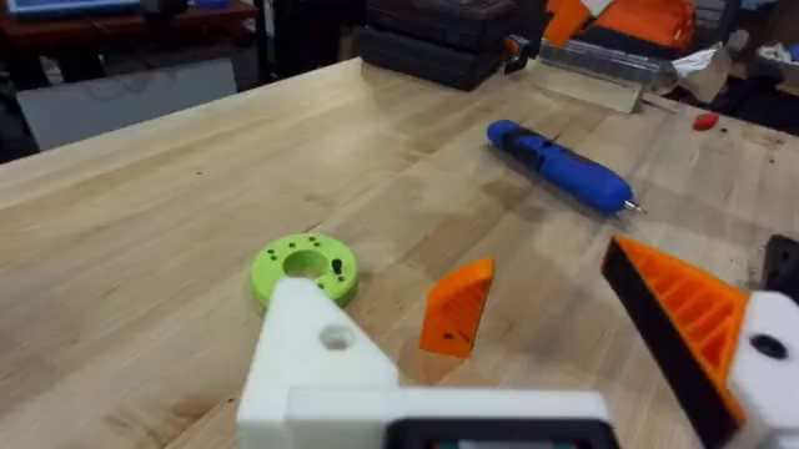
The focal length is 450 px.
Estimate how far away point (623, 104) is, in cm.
77.6
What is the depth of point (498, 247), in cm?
45.8
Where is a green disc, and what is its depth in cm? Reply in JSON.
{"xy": [308, 256], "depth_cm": 40.0}
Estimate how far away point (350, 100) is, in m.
0.715
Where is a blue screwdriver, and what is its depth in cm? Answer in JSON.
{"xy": [572, 172], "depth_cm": 52.6}
